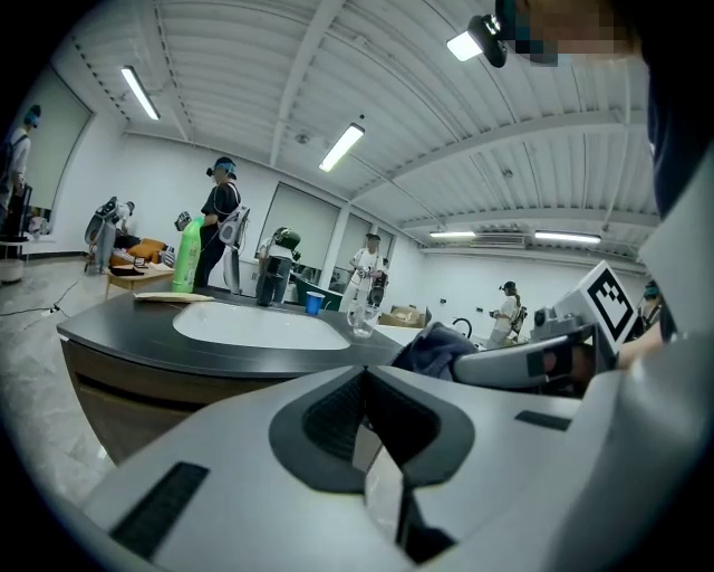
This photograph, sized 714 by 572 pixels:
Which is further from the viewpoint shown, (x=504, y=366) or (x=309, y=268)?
(x=309, y=268)

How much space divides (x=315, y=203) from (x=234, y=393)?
4.102 metres

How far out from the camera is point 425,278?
17.371ft

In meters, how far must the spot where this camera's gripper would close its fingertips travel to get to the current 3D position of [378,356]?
0.329

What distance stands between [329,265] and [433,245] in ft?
10.972

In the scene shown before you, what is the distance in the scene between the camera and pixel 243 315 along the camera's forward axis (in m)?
0.417

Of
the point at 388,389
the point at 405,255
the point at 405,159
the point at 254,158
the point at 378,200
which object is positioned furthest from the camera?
the point at 405,255

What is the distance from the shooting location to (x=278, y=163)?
280.6 centimetres

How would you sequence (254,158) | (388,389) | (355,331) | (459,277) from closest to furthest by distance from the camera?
(388,389)
(355,331)
(254,158)
(459,277)

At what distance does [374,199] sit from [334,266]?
1.868m

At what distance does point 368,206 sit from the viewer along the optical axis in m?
4.035

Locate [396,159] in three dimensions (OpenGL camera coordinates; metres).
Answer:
(0.575, 1.959, -2.237)

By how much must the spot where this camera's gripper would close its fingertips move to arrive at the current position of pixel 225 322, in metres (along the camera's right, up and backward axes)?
(-0.331, -0.036, -0.231)

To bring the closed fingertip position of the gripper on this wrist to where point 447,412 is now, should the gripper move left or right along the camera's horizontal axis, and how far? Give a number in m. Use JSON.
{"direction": "right", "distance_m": 0.026}

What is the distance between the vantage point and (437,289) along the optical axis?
15.967 feet

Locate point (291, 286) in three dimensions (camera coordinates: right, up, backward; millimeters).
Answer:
(-1416, -29, -3382)

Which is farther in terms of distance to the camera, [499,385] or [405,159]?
[405,159]

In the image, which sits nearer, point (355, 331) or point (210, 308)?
point (210, 308)

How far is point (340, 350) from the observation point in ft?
1.294

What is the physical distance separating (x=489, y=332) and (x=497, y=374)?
4.678 m

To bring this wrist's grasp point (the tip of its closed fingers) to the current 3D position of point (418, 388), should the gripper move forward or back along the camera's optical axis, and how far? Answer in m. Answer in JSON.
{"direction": "back", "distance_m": 0.039}

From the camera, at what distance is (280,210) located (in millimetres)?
3265

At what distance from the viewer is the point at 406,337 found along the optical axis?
1.440 m

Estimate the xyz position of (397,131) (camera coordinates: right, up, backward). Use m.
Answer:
(0.486, 1.963, -1.682)

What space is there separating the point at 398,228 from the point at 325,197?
2.207 meters

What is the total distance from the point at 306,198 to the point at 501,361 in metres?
4.187

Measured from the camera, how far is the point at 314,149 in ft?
7.727
